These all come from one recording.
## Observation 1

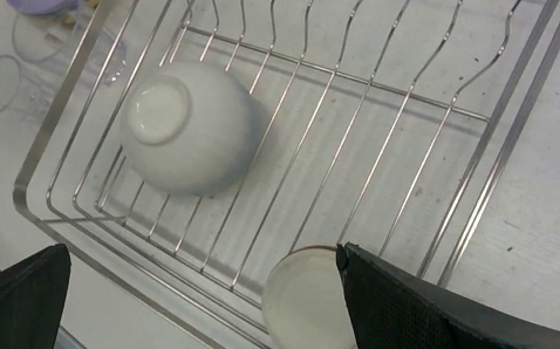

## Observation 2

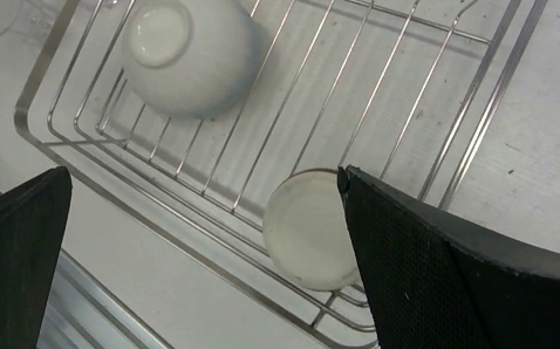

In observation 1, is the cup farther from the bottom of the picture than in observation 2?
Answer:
No.
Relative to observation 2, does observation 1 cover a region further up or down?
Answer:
Up.
